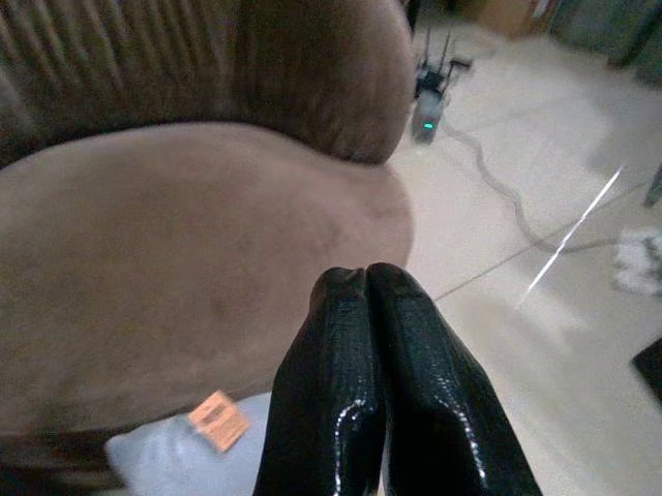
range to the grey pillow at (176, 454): 39.7 centimetres.
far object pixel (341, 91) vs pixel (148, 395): Pixel (341, 91).
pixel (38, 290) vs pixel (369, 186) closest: Pixel (38, 290).
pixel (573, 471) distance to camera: 79.4 centimetres.
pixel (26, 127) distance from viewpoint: 65.1 centimetres.
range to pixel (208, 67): 73.2 centimetres.
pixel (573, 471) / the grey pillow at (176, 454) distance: 76.1 centimetres.
